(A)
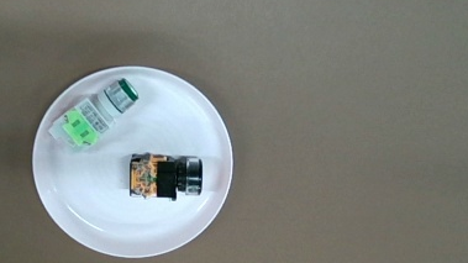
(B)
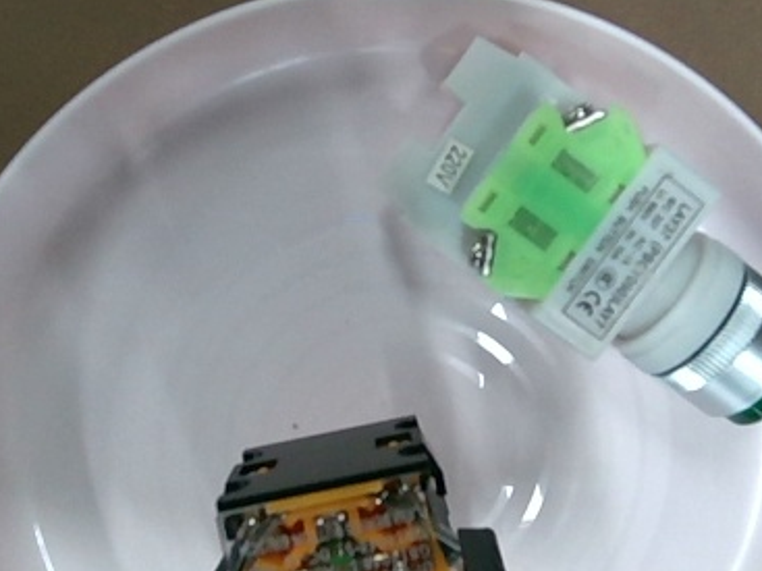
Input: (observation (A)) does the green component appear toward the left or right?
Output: left
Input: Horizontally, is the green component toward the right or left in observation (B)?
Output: right
